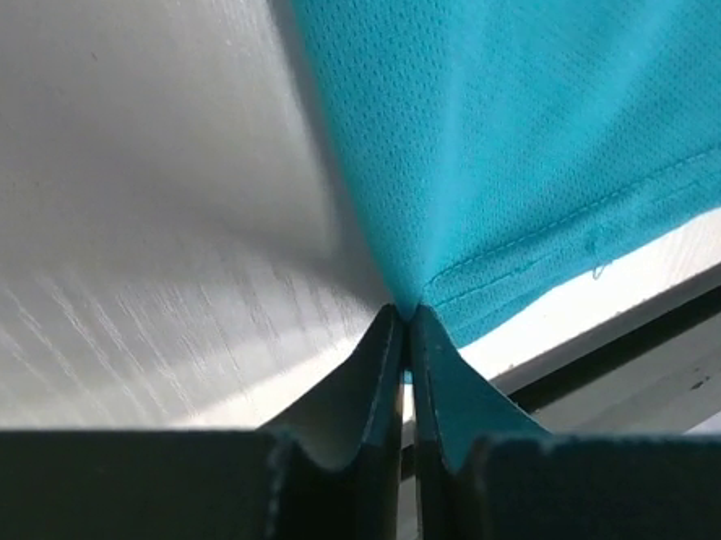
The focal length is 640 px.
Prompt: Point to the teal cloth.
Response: (621, 39)

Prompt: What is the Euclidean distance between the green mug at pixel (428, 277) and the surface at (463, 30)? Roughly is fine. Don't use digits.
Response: not in frame

